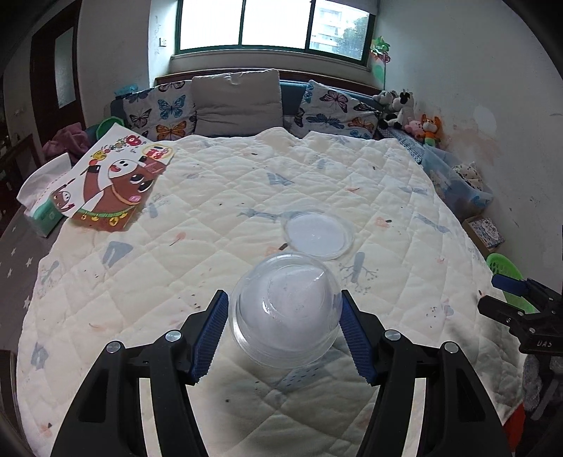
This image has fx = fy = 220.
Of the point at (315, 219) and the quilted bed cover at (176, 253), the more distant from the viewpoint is the point at (315, 219).
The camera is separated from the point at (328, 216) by 12.1 in.
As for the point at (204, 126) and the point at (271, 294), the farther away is the point at (204, 126).
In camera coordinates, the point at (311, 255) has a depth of 10.0 in.
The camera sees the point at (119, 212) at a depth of 10.7 in.
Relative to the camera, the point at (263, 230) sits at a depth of 10.9 in.
